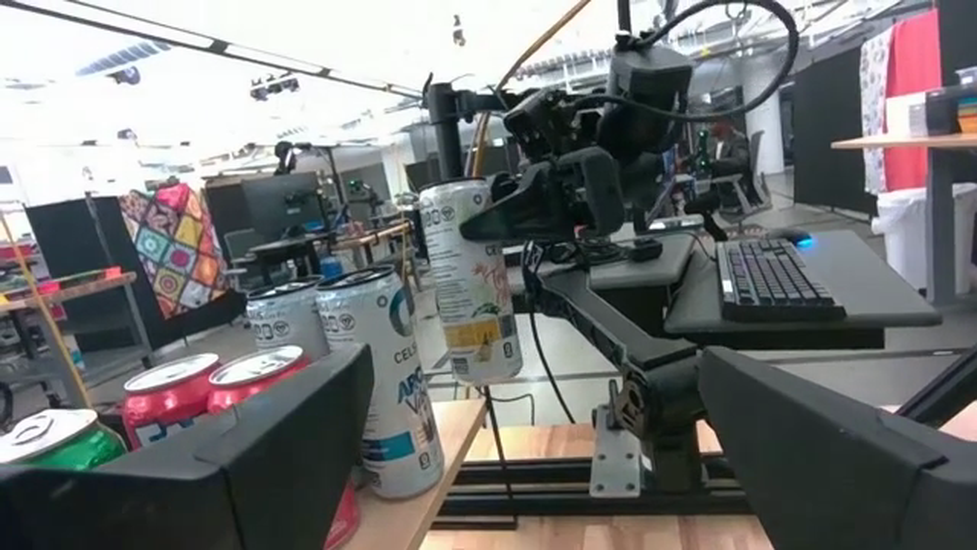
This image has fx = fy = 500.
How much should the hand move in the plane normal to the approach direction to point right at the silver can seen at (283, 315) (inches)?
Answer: left by 5.9 in / down by 3.1 in
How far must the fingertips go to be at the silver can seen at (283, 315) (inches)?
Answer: 10.5 in
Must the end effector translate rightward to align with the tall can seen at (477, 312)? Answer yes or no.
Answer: no
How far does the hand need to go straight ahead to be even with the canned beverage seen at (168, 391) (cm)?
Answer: 16.0 cm
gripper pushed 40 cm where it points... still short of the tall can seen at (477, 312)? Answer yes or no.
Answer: no
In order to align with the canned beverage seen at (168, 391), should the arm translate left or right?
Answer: left
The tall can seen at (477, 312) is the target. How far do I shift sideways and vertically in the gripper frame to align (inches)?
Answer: left by 0.9 in / down by 3.6 in
